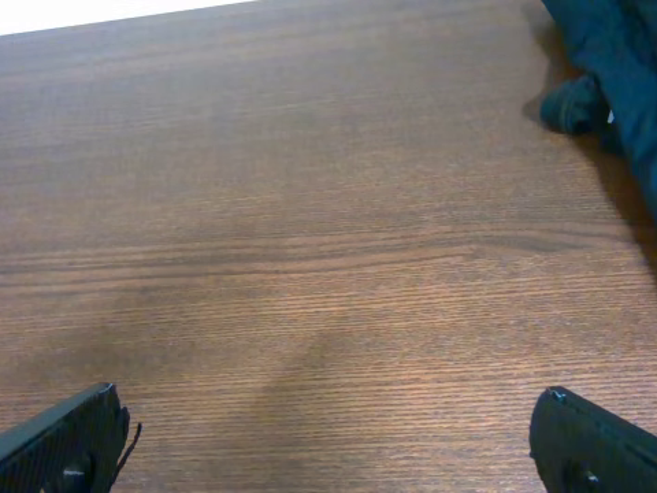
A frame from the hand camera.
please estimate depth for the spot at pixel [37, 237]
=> 313 mm
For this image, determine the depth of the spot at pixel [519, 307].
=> 237 mm
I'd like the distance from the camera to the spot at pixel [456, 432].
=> 201 mm
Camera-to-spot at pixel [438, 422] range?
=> 204 mm
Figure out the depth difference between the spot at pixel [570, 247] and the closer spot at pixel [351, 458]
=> 60 mm
